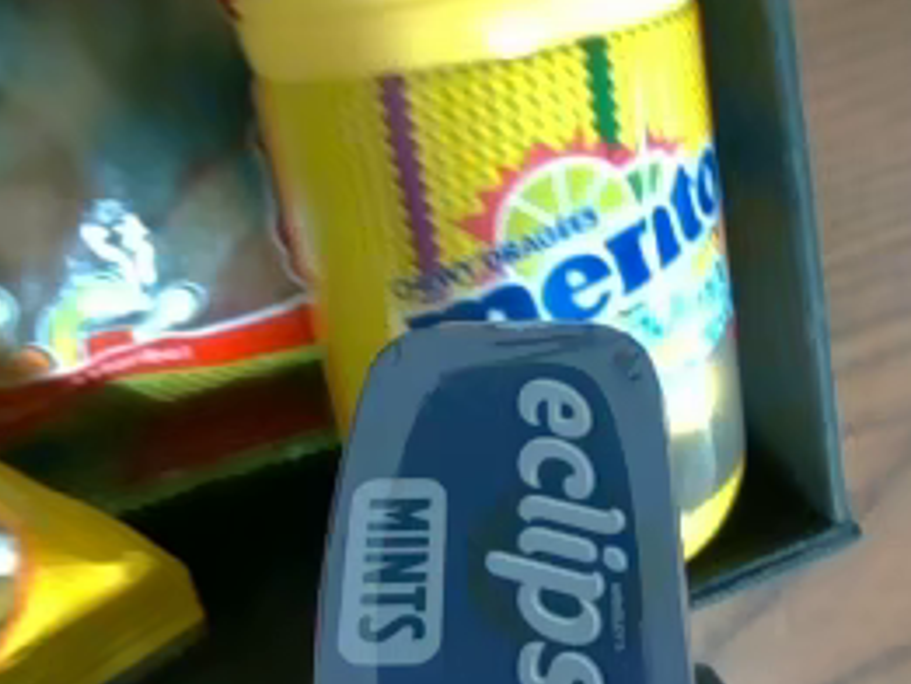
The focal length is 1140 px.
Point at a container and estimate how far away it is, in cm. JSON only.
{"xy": [469, 8], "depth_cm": 11.6}
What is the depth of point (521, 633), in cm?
7.1
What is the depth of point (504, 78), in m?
0.12
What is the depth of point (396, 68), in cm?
11.9
